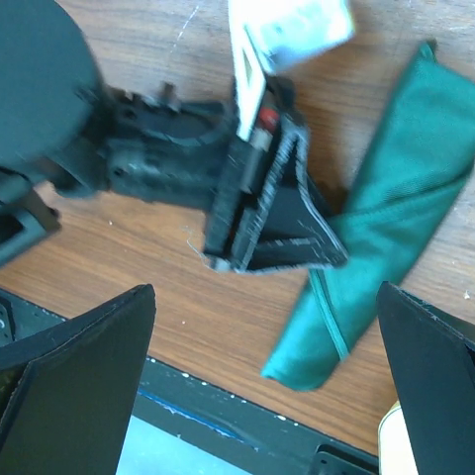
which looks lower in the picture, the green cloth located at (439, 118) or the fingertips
In the picture, the fingertips appear lower than the green cloth located at (439, 118).

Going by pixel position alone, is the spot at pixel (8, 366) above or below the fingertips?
In the image, the spot at pixel (8, 366) is below the fingertips.

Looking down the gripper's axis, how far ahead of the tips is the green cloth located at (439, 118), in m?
Still 0.116 meters.

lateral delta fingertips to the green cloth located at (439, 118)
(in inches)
Estimate: 3.9 inches right.

